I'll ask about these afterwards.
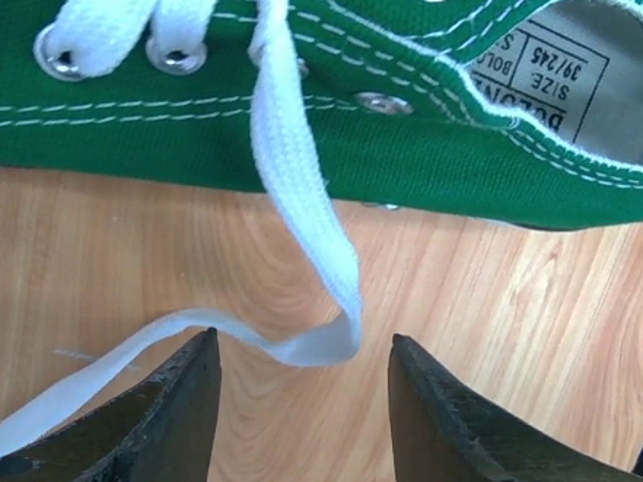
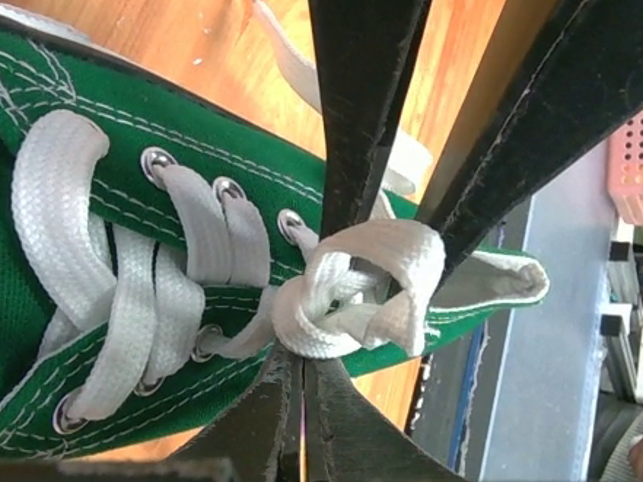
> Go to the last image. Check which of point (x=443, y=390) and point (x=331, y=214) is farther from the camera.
point (x=443, y=390)
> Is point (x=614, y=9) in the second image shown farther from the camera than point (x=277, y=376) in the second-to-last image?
no
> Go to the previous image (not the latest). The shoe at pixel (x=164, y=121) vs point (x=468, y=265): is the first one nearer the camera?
yes
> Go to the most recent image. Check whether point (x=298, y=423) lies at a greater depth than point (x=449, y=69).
no
